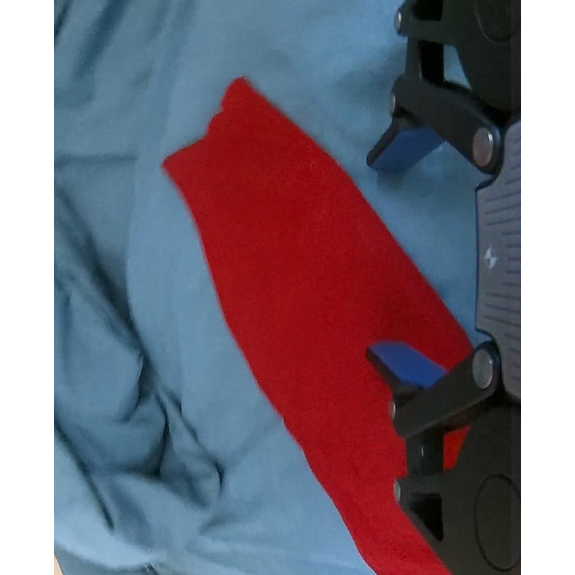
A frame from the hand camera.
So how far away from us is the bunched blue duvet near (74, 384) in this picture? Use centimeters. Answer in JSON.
{"result_cm": 29.9}
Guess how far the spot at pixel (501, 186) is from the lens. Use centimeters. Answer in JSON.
{"result_cm": 5.3}
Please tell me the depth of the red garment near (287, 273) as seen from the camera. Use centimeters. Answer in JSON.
{"result_cm": 18.5}
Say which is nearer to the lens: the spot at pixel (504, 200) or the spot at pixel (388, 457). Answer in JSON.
{"result": "spot at pixel (504, 200)"}
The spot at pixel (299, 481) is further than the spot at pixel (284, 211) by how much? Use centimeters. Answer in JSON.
{"result_cm": 5.4}
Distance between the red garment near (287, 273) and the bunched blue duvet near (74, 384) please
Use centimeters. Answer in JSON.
{"result_cm": 24.6}
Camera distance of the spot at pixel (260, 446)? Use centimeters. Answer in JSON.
{"result_cm": 24.6}
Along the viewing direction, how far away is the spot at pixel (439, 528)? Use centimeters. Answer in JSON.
{"result_cm": 7.3}
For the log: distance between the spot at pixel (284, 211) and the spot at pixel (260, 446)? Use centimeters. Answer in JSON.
{"result_cm": 16.3}
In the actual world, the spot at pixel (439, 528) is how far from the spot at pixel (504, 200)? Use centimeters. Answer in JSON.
{"result_cm": 7.7}
